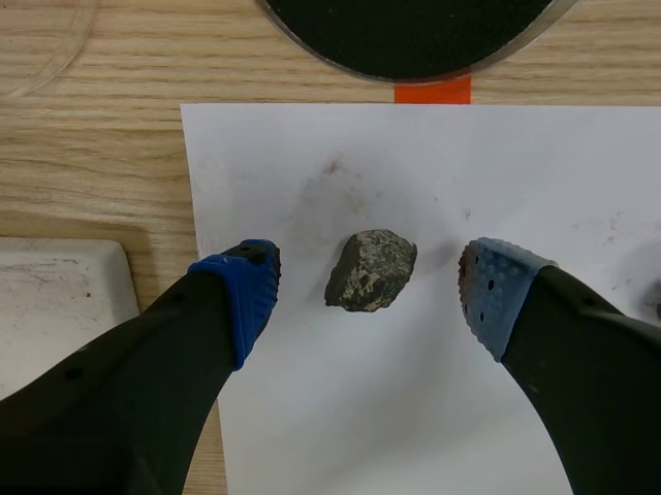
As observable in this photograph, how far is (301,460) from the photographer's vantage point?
16.0cm

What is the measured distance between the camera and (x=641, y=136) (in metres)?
0.107

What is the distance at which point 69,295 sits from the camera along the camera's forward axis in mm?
120

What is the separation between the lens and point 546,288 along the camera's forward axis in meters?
0.091

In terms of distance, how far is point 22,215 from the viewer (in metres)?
0.125

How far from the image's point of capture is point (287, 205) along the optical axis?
0.119 metres

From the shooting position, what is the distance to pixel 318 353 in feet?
0.457

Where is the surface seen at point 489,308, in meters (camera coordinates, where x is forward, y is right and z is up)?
(0.113, 0.043, -0.015)

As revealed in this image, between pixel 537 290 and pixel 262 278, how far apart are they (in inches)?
2.77

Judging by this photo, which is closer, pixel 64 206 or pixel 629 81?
pixel 629 81

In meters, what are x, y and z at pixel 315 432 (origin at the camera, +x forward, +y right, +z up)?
(0.154, -0.007, -0.068)

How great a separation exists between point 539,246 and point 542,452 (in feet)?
0.280

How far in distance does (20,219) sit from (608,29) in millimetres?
173

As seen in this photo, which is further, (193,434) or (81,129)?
(81,129)

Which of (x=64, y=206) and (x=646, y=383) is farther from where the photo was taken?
(x=64, y=206)

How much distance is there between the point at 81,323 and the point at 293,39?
10.4 cm

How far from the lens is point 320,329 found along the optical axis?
0.135 metres
